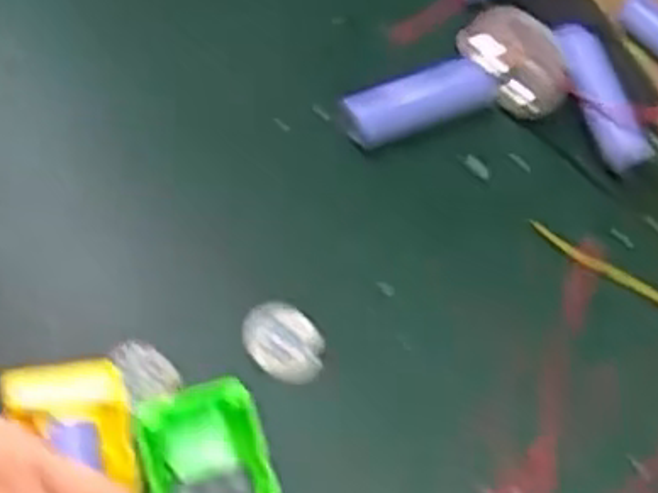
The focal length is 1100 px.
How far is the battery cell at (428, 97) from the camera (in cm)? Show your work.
Endpoints: (346, 129), (493, 78)
True span: about 6.8 cm
Span in the image = sqrt((493 - 346)^2 + (129 - 78)^2) = 156 px
Depth = focal length * true span / span in the image = 1100 * 6.8 / 156 = 47.9 cm
